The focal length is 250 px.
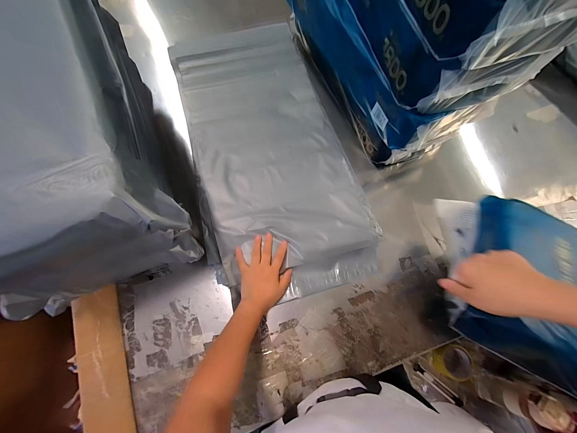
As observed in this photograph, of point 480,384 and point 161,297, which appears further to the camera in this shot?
point 480,384

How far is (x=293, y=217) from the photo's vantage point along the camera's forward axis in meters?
0.59

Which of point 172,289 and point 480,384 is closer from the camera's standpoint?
point 172,289

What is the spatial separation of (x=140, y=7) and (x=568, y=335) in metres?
1.24

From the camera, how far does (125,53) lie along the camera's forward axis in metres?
0.58

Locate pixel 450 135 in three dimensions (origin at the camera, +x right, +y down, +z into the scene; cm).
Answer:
(39.5, -19.8, 60.3)

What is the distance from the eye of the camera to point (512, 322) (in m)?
0.32

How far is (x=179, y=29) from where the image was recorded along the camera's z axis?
78.0 cm

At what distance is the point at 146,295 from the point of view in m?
0.54

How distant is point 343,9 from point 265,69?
0.843 ft

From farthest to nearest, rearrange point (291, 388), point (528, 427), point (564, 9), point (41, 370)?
point (528, 427)
point (41, 370)
point (291, 388)
point (564, 9)

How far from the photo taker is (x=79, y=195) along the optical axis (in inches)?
10.58

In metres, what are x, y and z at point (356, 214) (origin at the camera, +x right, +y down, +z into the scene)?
(0.162, -0.006, 0.588)

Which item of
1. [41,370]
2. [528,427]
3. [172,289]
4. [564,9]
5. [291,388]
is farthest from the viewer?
[528,427]

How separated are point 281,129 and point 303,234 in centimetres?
29.4

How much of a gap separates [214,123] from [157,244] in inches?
15.16

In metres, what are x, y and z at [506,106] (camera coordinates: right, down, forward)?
(0.654, -0.331, 0.739)

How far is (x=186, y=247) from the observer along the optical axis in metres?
0.51

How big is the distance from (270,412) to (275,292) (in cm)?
22.5

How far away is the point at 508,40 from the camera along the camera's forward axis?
1.010ft

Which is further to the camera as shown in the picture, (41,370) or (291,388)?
(41,370)

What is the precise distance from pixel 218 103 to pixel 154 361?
0.63 meters

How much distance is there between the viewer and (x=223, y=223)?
574mm
